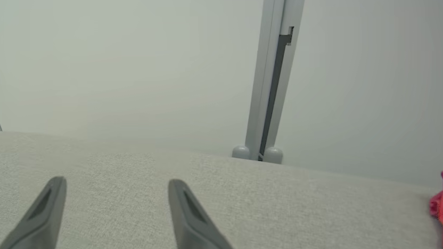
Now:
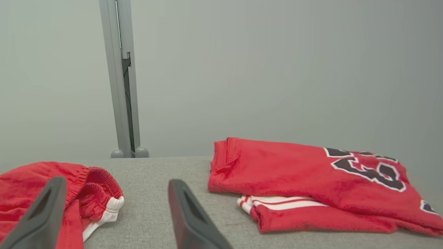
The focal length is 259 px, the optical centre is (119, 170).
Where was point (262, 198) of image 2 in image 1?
out of view
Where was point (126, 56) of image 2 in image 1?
[288, 31]
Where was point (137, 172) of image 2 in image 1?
[308, 192]
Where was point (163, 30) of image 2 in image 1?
[351, 1]
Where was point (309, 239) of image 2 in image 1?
out of view
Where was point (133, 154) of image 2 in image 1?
[261, 154]
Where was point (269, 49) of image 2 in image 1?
out of view
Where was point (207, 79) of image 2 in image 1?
[401, 73]
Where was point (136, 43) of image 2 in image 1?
[303, 18]
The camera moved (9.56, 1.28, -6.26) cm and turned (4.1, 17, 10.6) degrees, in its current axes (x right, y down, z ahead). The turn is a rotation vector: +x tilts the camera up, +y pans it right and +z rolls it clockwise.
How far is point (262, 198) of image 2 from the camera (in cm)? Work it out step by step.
Match in image 1: out of view, so can't triangulate
Estimated depth: about 28.9 cm
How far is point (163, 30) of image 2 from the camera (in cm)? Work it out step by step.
Match in image 1: (351, 1)
Lens distortion: too large to triangulate
Estimated depth: about 58.1 cm
